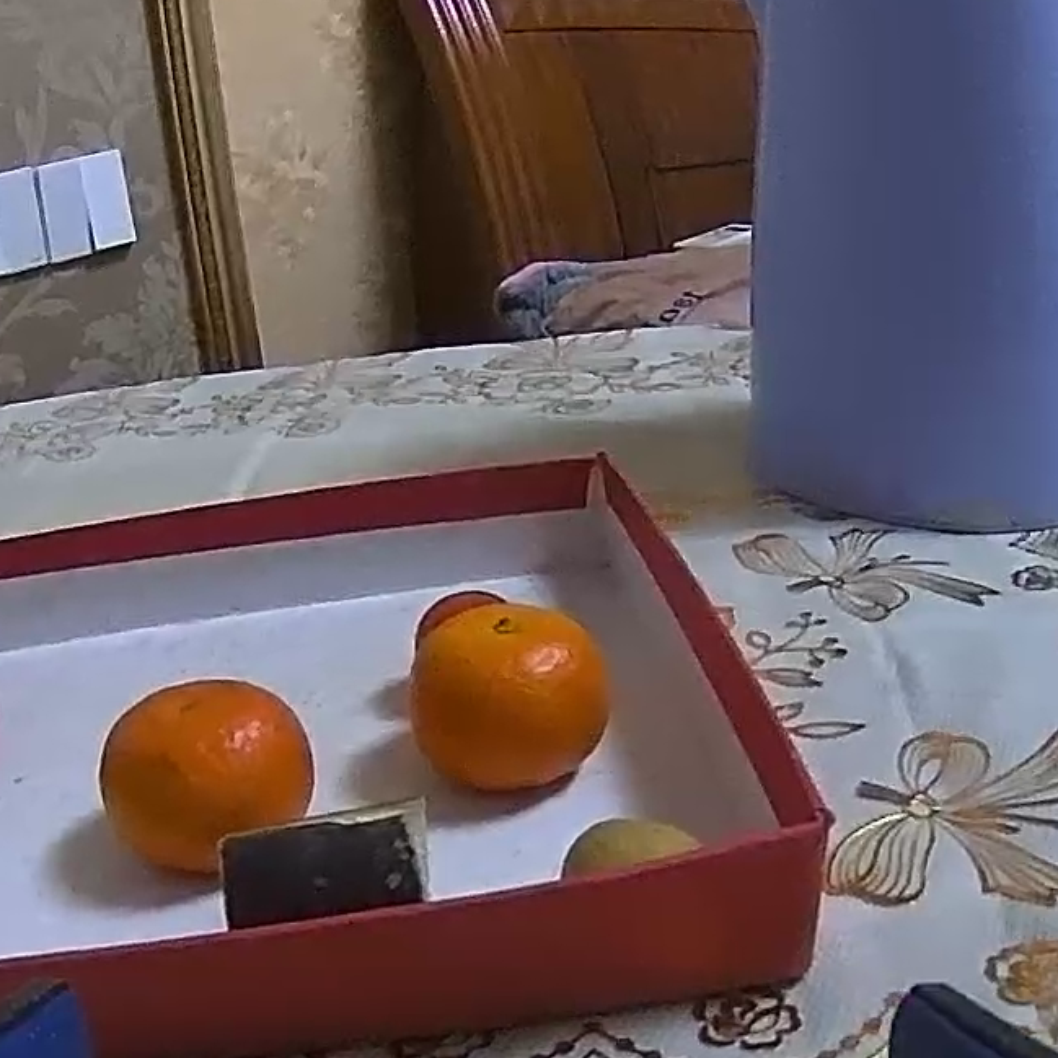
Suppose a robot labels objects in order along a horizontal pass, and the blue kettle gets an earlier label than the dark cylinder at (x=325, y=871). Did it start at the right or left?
Right.
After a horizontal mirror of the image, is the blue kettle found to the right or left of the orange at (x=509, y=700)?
Left.
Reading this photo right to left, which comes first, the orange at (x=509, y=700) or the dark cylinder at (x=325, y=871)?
The orange.
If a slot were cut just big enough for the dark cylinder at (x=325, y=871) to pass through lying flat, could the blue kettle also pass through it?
No.
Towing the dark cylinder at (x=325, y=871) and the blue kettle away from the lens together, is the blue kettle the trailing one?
No.
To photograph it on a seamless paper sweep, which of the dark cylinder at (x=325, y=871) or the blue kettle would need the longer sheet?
The blue kettle.
